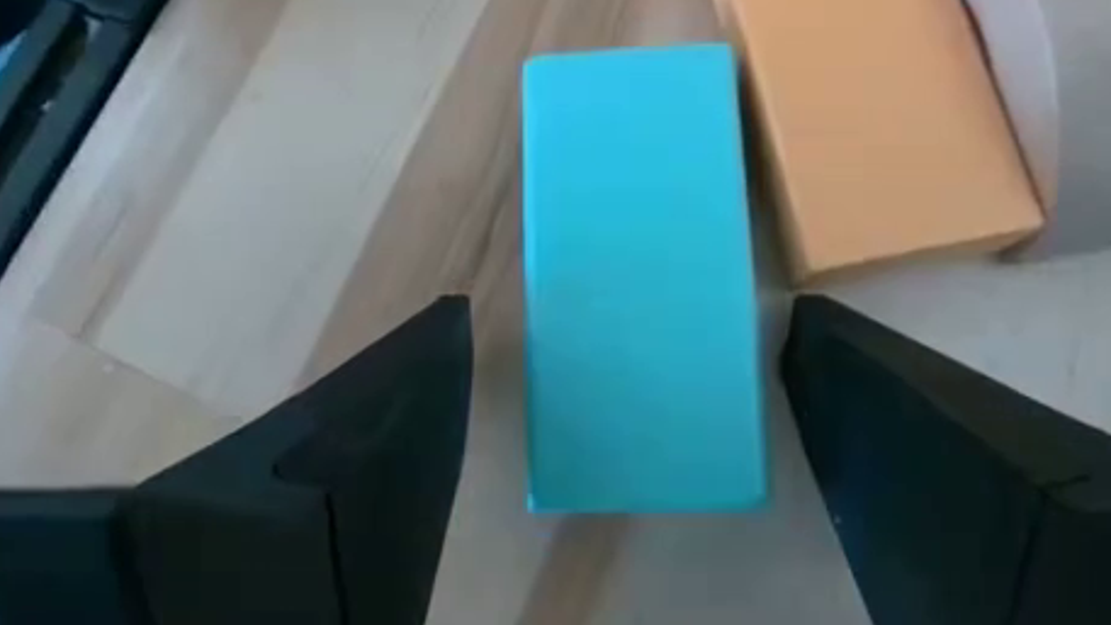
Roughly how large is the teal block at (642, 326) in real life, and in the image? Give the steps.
Actual span ~ 5.1 cm
Edge pixels: (630, 50), (650, 511)
Apparent span = sqrt((650 - 630)**2 + (511 - 50)**2) = 461 px
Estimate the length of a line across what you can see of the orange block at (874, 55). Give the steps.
Actual span ~ 2.6 cm
Edge pixels: (749, 92), (971, 28)
Apparent span = sqrt((971 - 749)**2 + (92 - 28)**2) = 231 px
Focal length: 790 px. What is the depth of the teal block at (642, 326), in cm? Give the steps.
Distance = focal length * actual span / apparent span = 790 * 5.1 / 461 = 8.7 cm
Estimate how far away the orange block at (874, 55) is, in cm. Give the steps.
Distance = focal length * actual span / apparent span = 790 * 2.6 / 231 = 8.9 cm
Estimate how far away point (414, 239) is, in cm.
10.4
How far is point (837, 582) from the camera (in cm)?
8.8
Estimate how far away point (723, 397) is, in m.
0.082
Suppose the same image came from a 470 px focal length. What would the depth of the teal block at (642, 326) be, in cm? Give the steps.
Distance = focal length * actual span / apparent span = 470 * 5.1 / 461 = 5.2 cm
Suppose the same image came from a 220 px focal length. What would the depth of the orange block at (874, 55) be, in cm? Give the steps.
Distance = focal length * actual span / apparent span = 220 * 2.6 / 231 = 2.5 cm
